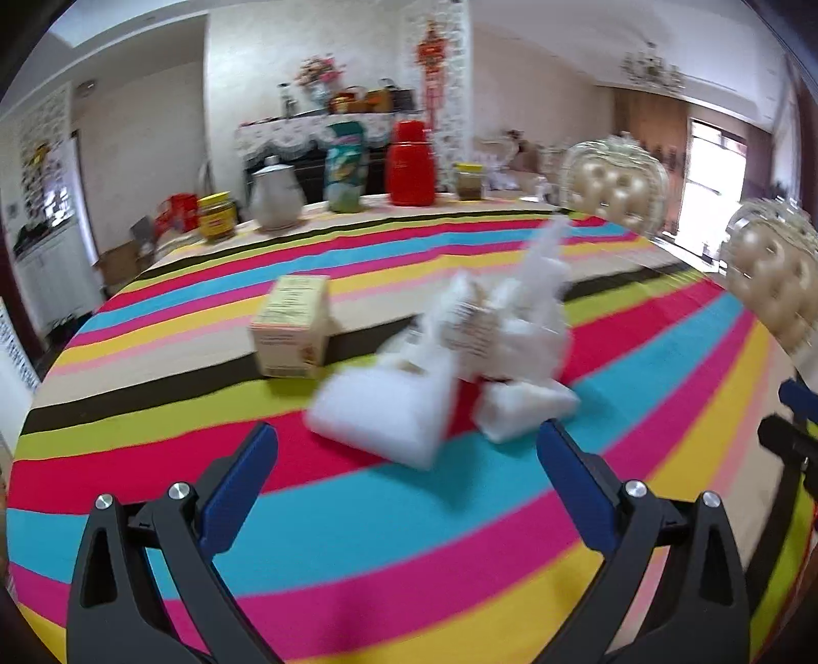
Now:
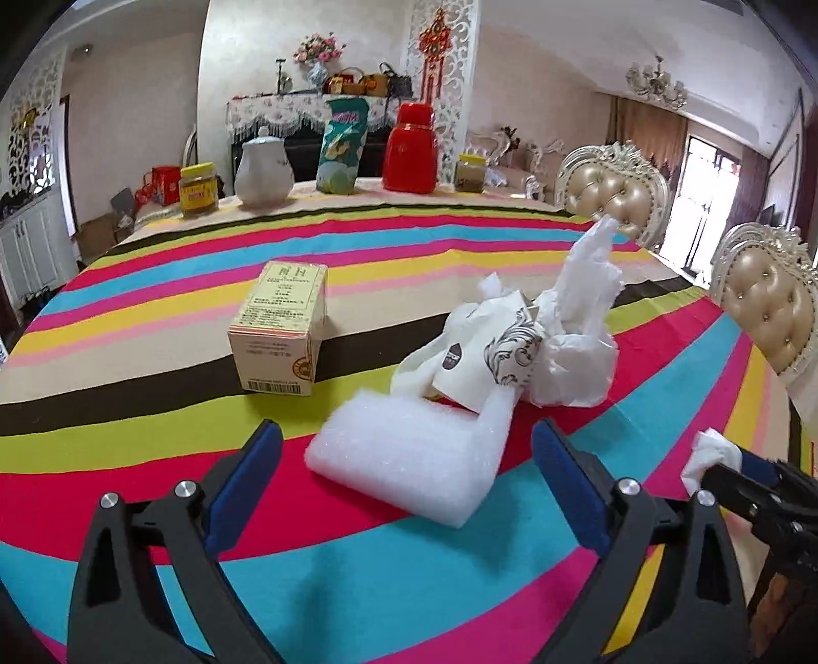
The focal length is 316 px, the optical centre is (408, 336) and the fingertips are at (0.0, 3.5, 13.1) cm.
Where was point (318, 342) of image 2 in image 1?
[324, 337]
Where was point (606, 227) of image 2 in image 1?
[561, 223]
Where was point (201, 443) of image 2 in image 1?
[229, 416]
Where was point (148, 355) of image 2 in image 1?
[180, 358]
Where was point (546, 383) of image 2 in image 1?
[503, 357]
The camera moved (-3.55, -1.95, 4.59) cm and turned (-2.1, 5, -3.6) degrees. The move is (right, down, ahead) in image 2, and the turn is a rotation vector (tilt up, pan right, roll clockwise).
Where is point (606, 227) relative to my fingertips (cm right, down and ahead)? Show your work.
Same point in image 1: (561, 223)
Lens distortion: too large to triangulate
Estimated depth ≈ 16.0 cm
Right of the camera ≈ 12.3 cm
Down from the camera ≈ -6.8 cm
From the fingertips = (right, down, depth) - fingertips = (12.3, -6.8, 16.0) - (0.0, 3.5, 13.1) = (12.3, -10.3, 2.9) cm
Would the fingertips close on that exact spot? no
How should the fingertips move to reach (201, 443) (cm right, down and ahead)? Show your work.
Same point in image 1: (229, 416)
Lens distortion: too large to triangulate
Estimated depth ≈ 15.4 cm
Right of the camera ≈ -12.6 cm
Down from the camera ≈ 6.6 cm
From the fingertips = (right, down, depth) - fingertips = (-12.6, 6.6, 15.4) - (0.0, 3.5, 13.1) = (-12.6, 3.1, 2.3) cm
Would the fingertips close on that exact spot? no
